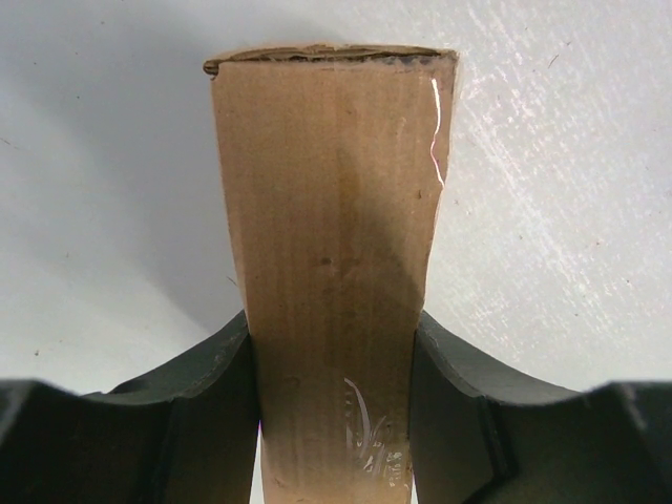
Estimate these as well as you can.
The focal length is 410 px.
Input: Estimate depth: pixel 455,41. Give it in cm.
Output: 16.9
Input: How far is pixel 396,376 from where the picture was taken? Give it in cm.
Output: 12.0
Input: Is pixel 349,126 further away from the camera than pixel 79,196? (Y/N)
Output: N
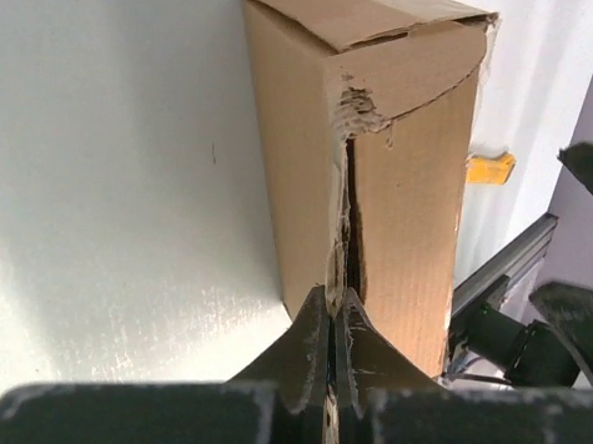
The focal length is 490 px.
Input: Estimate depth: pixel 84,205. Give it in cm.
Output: 19.0
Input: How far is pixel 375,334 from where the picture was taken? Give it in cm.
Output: 10.5
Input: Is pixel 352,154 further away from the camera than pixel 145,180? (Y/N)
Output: N
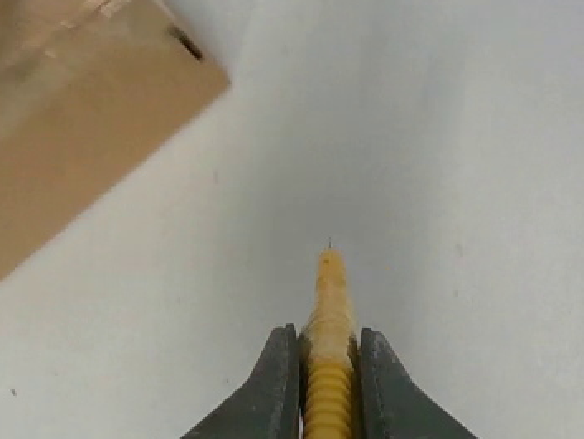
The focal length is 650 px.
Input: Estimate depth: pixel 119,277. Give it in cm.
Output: 31.0
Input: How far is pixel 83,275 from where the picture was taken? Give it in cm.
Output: 31.4
